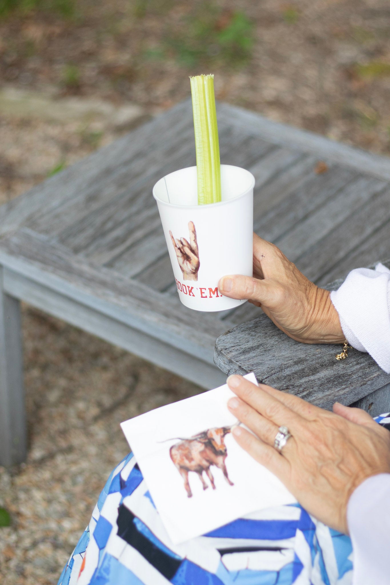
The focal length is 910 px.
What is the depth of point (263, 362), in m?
0.829
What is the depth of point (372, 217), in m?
1.174
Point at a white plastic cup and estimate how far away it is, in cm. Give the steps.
Pixel: (207, 234)
Edge pixels: (195, 166), (209, 310)
Size in pixels = √((209 − 195)² + (310 − 166)²) = 145 px
Real size ≈ 12.8 cm
Depth = focal length × real size ÷ size in pixels = 910 × 12.8 ÷ 145 = 80.3 cm
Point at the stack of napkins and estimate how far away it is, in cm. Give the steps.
Pixel: (197, 462)
Edge pixels: (151, 411), (244, 514)
Size in pixels = √((244 − 151)² + (514 − 411)²) = 139 px
Real size ≈ 11.1 cm
Depth = focal length × real size ÷ size in pixels = 910 × 11.1 ÷ 139 = 72.7 cm
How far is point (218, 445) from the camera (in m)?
0.747
